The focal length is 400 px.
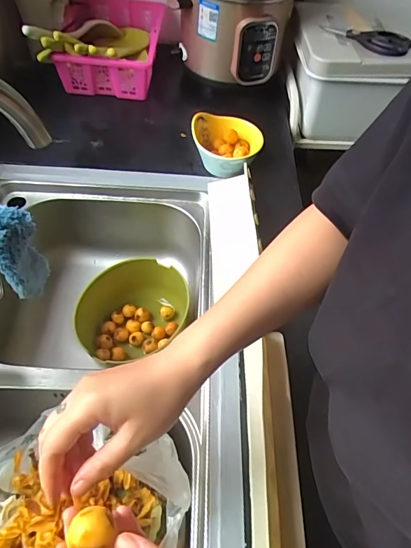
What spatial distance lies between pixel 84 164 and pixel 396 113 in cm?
56.4

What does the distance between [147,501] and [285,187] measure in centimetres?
56.7

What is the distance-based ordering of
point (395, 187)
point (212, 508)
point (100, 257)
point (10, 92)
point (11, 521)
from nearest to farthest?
point (395, 187), point (10, 92), point (11, 521), point (212, 508), point (100, 257)

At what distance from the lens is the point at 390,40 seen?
76.7cm

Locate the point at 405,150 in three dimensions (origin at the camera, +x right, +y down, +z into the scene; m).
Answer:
(0.130, -0.080, 0.258)

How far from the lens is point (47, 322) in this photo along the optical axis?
0.840 meters

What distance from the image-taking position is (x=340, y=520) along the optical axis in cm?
35.4

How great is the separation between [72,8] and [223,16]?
0.324m

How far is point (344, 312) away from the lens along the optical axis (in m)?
0.304

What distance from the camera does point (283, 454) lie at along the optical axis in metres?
0.455

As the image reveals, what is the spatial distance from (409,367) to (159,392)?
6.66 inches

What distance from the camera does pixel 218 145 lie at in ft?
2.454

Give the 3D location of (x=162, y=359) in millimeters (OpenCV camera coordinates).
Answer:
(-33, 66, 311)

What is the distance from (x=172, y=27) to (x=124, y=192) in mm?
369

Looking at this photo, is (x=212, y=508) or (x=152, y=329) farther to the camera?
(x=152, y=329)

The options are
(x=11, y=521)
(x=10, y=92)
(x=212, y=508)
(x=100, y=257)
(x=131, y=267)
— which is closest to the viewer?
(x=10, y=92)

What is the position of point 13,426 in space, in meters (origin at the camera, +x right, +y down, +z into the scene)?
(-0.285, 0.226, 0.599)

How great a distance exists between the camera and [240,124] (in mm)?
735

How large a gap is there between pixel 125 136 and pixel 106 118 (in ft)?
0.193

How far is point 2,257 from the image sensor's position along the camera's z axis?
12.39 inches

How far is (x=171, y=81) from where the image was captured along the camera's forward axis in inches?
35.35

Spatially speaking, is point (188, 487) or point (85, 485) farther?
point (188, 487)

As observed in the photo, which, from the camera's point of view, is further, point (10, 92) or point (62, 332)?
point (62, 332)
